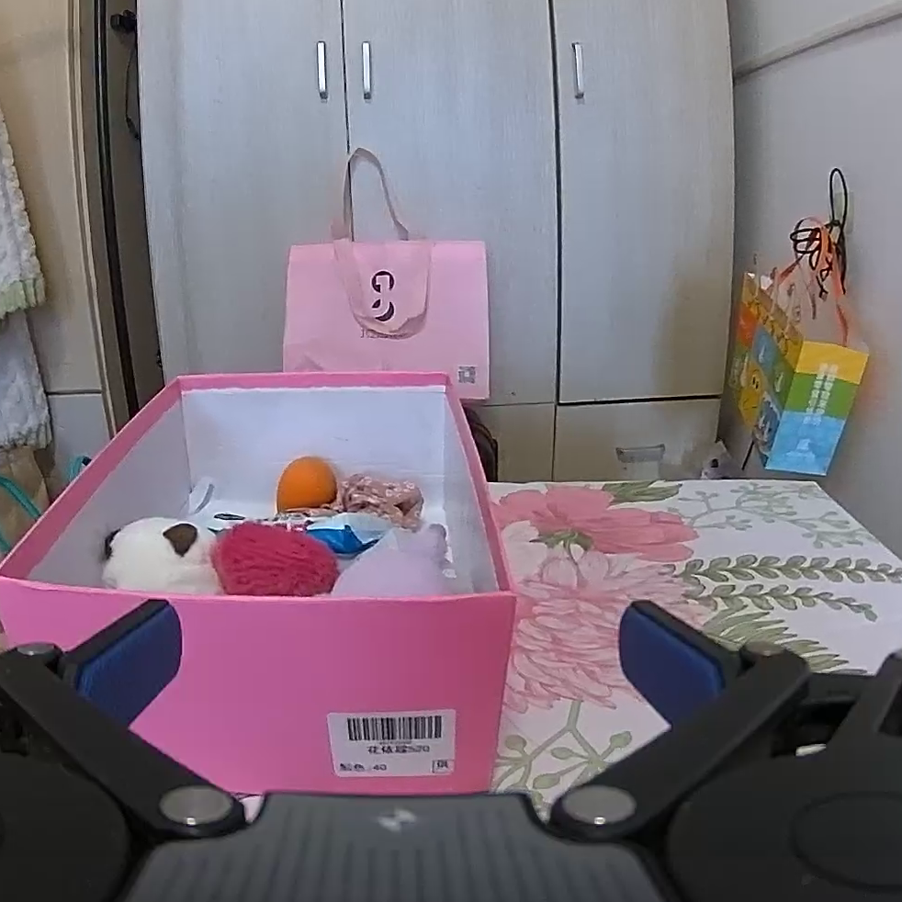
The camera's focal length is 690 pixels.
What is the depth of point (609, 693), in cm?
32.8
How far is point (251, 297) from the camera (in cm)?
112.4
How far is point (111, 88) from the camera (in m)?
1.099
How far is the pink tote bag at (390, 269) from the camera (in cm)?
108.4
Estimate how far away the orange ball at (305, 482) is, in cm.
49.5
